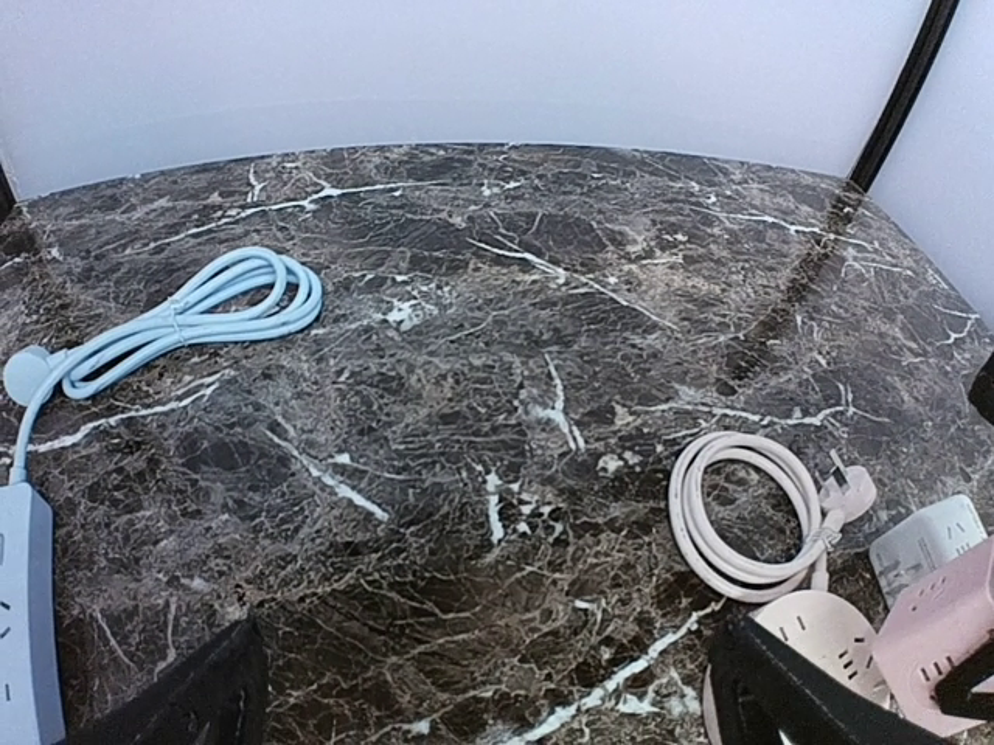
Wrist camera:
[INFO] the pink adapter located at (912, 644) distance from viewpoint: 146 mm
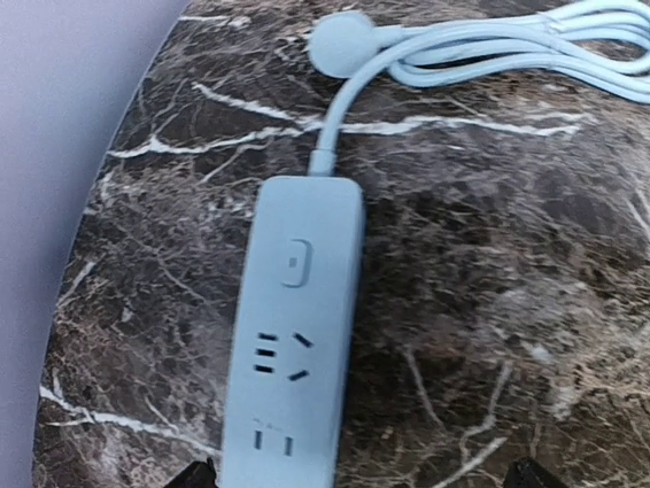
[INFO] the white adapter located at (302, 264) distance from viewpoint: 152 mm
